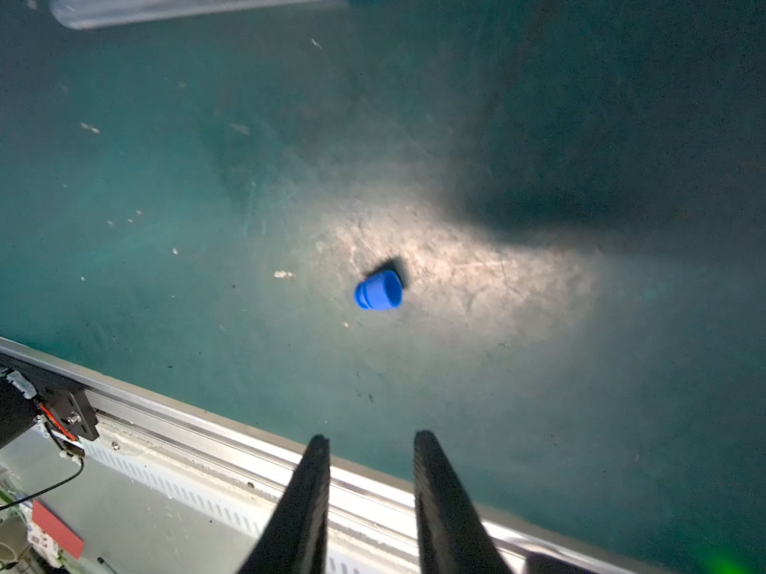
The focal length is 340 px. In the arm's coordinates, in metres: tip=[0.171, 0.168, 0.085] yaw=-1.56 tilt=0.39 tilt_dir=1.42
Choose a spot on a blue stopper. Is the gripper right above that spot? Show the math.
Blue stopper: at (379, 291)
Where the gripper would land: (427, 318)
Error right in the image ≈ -0.021 m
Error up in the image ≈ 0.012 m
Image right, in the arm's axes = (cos(yaw), sin(yaw)) = (cos(-1.56), sin(-1.56)) = (0.011, -1.000)
Image up, in the arm's axes = (-sin(yaw), cos(yaw)) = (1.000, 0.011)
Move = error right * image right + error up * image up = -0.021 * (0.011, -1.000) + 0.012 * (1.000, 0.011) = (0.012, 0.021) m
New position = tip + move = (0.171, 0.168) + (0.012, 0.021) = (0.183, 0.189) m
Length of the move = sqrt(0.012^2 + 0.021^2) = 0.024 m
Lined up (within 0.02 m)? 0.024 >= 0.02, so no
